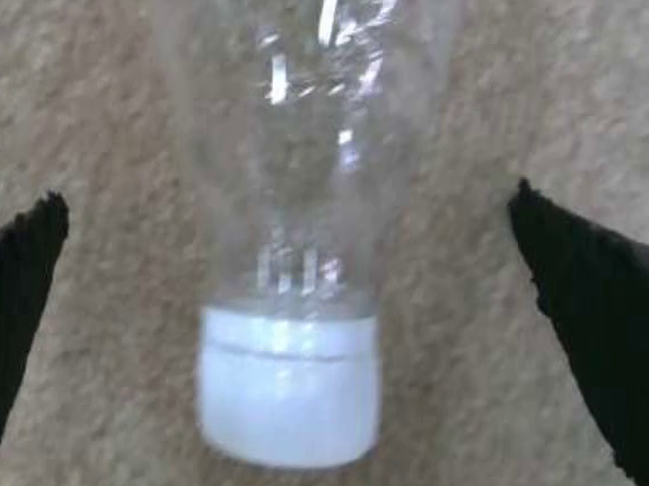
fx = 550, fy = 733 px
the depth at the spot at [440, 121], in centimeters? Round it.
12 cm
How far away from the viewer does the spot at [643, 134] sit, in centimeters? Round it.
12 cm
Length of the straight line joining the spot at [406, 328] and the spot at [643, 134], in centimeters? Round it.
6 cm
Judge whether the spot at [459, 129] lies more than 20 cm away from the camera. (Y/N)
N
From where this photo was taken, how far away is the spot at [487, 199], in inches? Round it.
5 in
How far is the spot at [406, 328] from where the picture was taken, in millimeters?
119 mm
